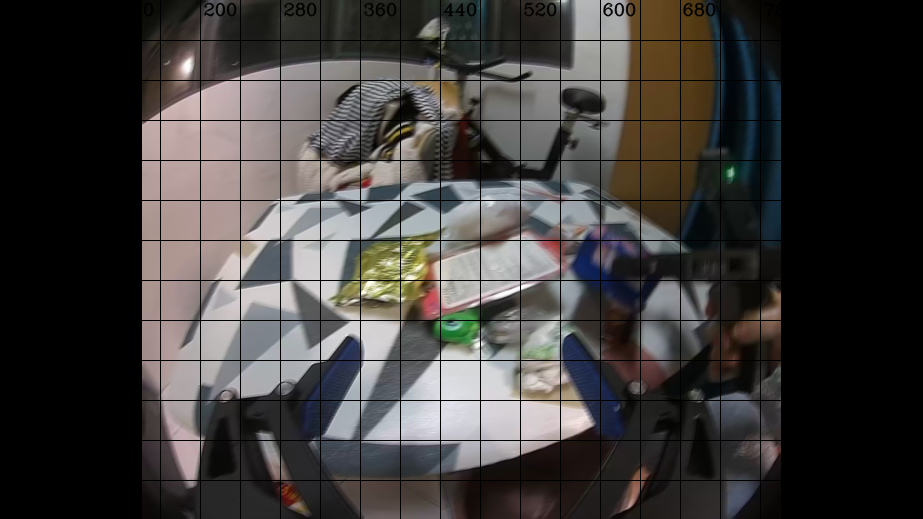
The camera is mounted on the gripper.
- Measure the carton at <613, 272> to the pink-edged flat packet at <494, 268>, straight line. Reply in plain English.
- The pink-edged flat packet at <494, 268> lies at a distance from the carton at <613, 272> of about 5.2in.
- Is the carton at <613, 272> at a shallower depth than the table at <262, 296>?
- Yes.
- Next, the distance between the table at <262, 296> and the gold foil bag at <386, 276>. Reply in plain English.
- The Euclidean distance from the table at <262, 296> to the gold foil bag at <386, 276> measures 7.7in.
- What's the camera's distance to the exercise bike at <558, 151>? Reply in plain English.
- The camera is separated from the exercise bike at <558, 151> by 37.5in.
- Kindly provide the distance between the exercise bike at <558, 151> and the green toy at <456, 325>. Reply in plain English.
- The real-world distance between the exercise bike at <558, 151> and the green toy at <456, 325> is approximately 40.4in.
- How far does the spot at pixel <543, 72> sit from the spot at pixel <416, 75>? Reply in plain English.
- Going straight from the spot at pixel <416, 75> to the spot at pixel <543, 72> covers 30.2in.
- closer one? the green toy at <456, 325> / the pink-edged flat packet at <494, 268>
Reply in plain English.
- The green toy at <456, 325> and the pink-edged flat packet at <494, 268> differ in depth, and the closer of them is the green toy.
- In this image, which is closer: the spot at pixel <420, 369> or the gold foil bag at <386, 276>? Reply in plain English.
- For the spot at pixel <420, 369> versus the gold foil bag at <386, 276>, closer to the camera is the spot at pixel <420, 369>.
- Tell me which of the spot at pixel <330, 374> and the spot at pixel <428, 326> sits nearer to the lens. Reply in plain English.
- Depth-wise, of the spot at pixel <330, 374> and the spot at pixel <428, 326>, the nearer is the spot at pixel <330, 374>.
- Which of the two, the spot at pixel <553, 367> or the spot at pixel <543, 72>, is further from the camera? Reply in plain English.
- Checking the spot at pixel <553, 367> against the spot at pixel <543, 72>, the farther from the camera turns out to be the spot at pixel <543, 72>.
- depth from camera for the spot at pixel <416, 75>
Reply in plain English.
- Along the camera's viewing axis, the spot at pixel <416, 75> is 46.6in out.
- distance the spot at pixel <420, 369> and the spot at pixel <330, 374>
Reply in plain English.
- In the real scene, the spot at pixel <420, 369> and the spot at pixel <330, 374> are separated by 5.3in, point to point.
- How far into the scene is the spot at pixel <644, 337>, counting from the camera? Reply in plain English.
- The spot at pixel <644, 337> appears at a camera distance of 8.7in.
